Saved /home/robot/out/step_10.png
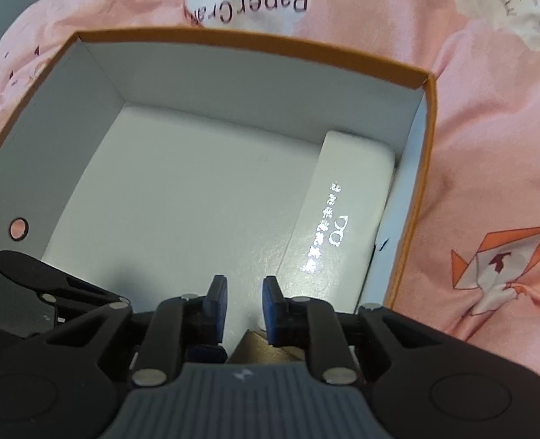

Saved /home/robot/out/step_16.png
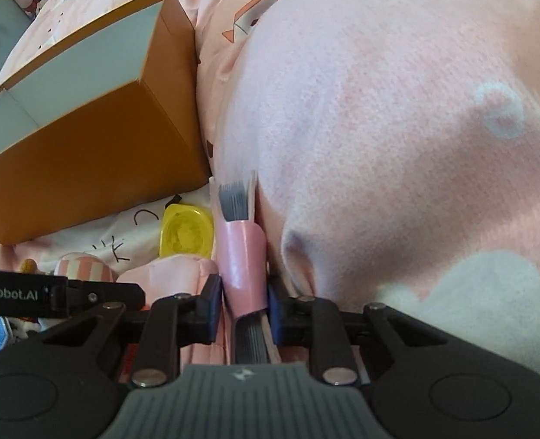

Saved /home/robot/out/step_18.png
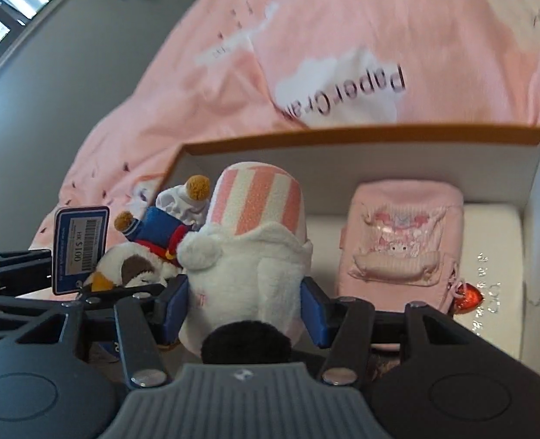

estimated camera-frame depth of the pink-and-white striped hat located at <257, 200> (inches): 5.7
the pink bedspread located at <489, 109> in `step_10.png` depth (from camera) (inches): 7.3
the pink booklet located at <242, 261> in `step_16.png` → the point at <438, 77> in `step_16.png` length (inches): 3.7
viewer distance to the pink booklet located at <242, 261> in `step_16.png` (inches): 4.9
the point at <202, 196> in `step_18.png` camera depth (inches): 7.8
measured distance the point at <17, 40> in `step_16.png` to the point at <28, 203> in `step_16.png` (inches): 79.3
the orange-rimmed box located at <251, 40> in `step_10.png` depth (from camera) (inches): 7.2
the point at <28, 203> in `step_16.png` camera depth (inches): 9.6
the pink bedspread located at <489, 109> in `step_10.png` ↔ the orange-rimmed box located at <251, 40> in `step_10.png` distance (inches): 6.8
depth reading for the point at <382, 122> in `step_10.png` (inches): 8.2
